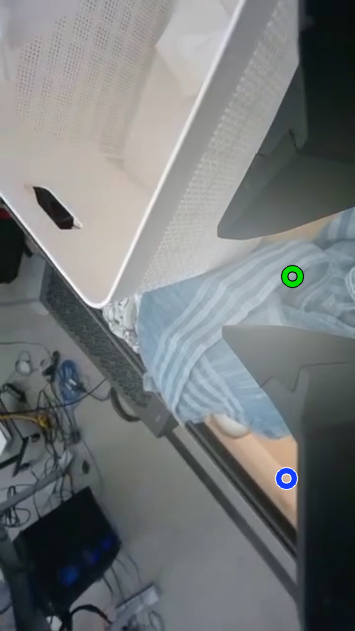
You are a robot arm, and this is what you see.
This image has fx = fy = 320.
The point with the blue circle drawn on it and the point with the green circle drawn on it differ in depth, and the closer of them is the point with the green circle drawn on it.
